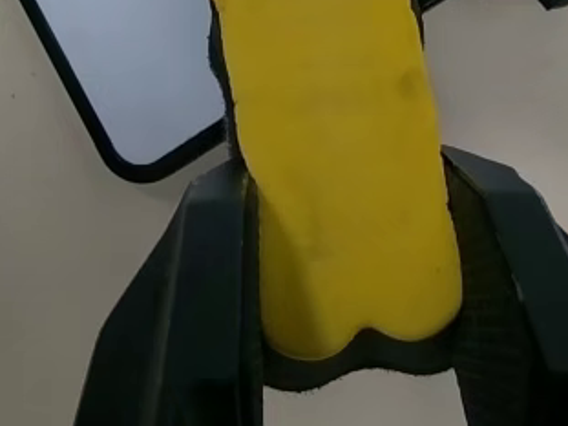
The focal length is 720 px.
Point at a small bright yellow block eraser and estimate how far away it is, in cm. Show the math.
Pixel: (318, 31)
Edge pixels: (243, 153), (435, 122)
Span in the image = sqrt((435 - 243)**2 + (153 - 122)**2) = 194 px
True span ~ 2.4 cm
Depth = focal length * true span / span in the image = 720 * 2.4 / 194 = 8.9 cm
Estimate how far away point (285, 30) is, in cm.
9.4
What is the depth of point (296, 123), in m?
0.088
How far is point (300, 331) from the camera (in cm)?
8.0
